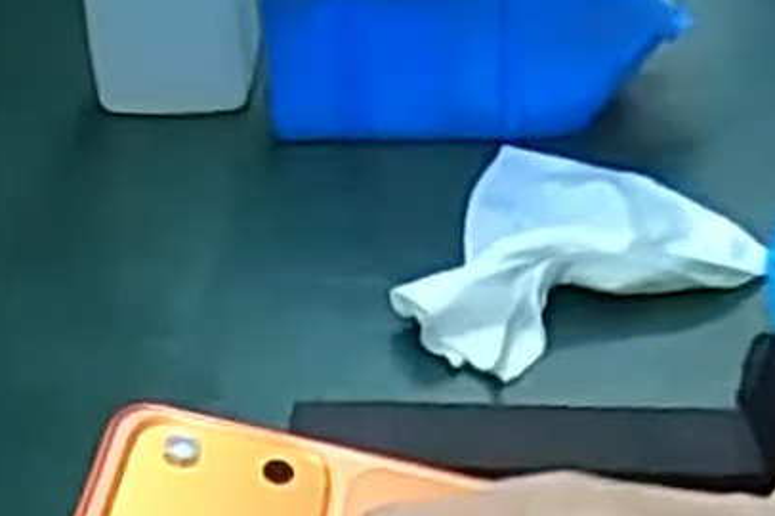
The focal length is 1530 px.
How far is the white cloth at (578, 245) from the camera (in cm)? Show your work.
Edge pixels: (421, 348), (733, 221)
Actual size ≈ 9.4 cm
Size in the image = √((733 − 421)² + (348 − 221)²) = 337 px
Depth = focal length × actual size / size in the image = 1530 × 9.4 / 337 = 42.7 cm
